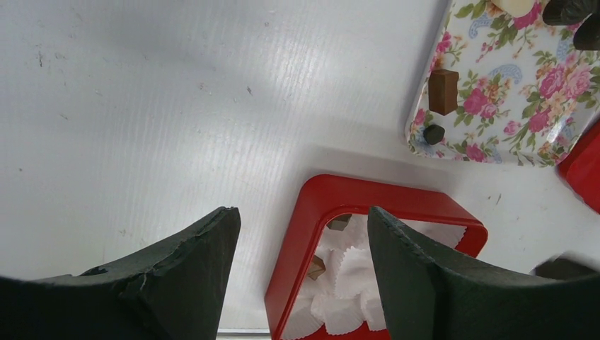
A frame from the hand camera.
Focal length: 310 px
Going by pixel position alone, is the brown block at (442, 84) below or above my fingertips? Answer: above
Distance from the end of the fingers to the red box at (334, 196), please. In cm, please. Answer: approx. 10.7cm
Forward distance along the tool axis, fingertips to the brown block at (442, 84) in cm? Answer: approx. 13.8cm
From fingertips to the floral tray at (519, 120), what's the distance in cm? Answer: approx. 28.5cm
